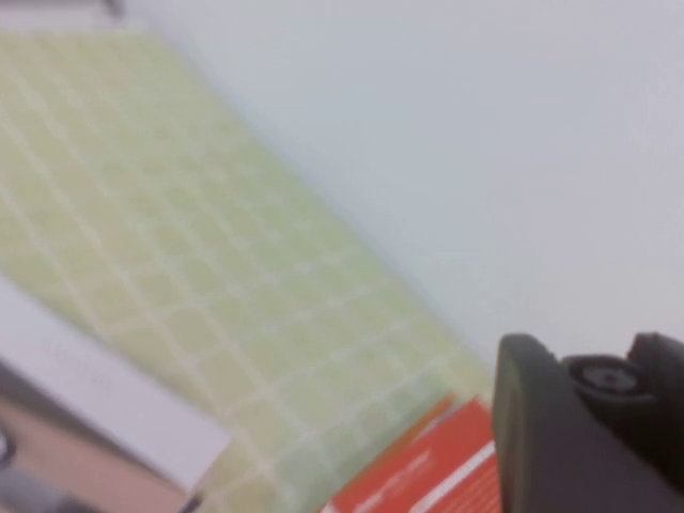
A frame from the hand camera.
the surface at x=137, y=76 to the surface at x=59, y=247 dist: 336 millimetres
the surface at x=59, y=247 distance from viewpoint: 521 millimetres
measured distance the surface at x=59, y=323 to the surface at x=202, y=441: 125 millimetres
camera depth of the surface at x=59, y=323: 427 millimetres
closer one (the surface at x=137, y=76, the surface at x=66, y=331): the surface at x=66, y=331
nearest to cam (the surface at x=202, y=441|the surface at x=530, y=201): the surface at x=202, y=441
